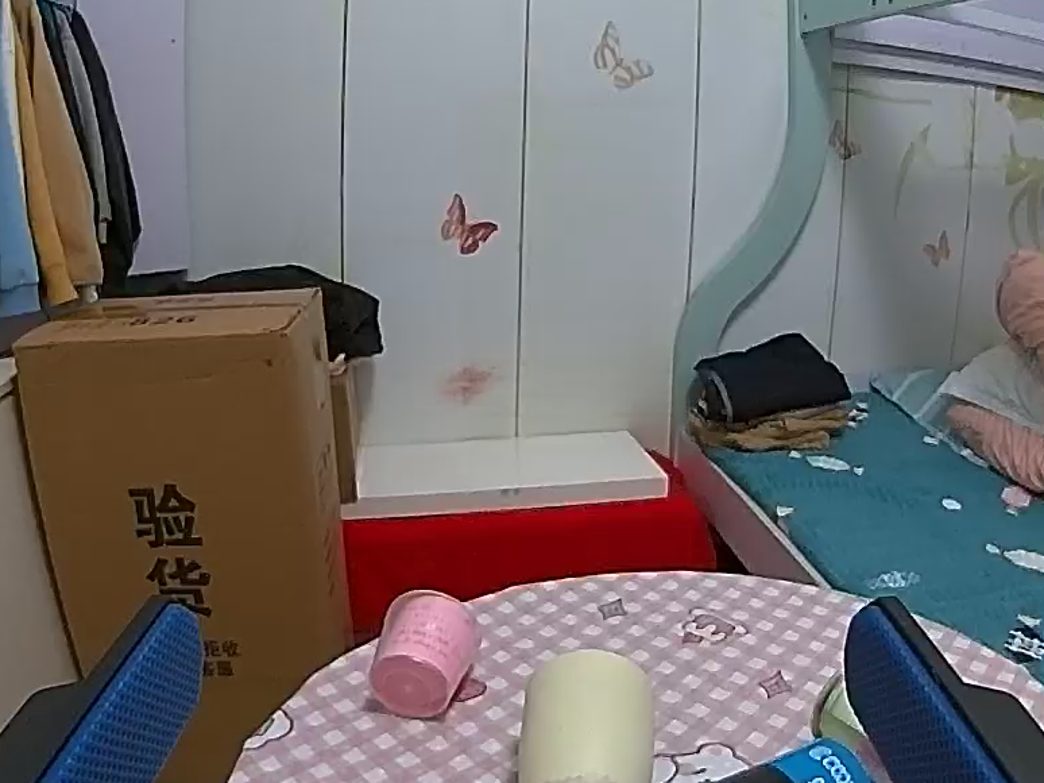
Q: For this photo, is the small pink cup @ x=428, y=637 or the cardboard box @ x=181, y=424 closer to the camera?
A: the small pink cup
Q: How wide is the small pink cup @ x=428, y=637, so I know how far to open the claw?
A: about 6.3 centimetres
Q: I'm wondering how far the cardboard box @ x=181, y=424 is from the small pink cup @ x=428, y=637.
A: about 71.3 centimetres
